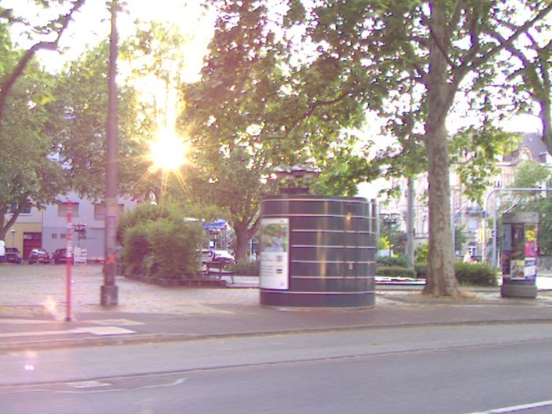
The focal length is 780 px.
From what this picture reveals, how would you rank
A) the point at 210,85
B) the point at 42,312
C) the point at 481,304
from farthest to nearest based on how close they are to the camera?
the point at 210,85, the point at 481,304, the point at 42,312

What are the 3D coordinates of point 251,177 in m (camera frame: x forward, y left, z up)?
(62.99, 2.03, 2.32)

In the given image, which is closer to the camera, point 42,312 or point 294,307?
point 42,312

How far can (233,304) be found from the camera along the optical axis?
19.3m

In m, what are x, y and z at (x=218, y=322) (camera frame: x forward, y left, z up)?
(15.98, 1.18, -2.26)

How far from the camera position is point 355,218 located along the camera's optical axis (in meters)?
20.5

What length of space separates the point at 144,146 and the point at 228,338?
1992 inches

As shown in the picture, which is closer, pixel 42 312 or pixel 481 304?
pixel 42 312

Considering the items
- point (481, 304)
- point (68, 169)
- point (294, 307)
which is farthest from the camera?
point (68, 169)

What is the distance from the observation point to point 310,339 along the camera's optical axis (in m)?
14.5

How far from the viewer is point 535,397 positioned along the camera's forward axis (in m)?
8.89

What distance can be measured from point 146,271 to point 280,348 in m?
17.3

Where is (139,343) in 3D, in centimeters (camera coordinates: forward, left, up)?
(1308, 231, -224)

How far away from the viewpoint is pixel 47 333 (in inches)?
508

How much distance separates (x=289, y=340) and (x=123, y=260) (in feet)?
84.4

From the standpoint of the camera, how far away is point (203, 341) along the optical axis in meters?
13.6

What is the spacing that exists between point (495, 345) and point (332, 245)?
243 inches

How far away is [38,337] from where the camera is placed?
12681mm

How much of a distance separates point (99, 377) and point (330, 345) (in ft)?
17.0

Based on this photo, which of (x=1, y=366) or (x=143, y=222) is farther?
(x=143, y=222)

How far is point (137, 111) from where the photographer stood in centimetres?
6595

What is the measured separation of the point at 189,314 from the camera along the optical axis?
1701 cm

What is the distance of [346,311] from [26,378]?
11.2 meters
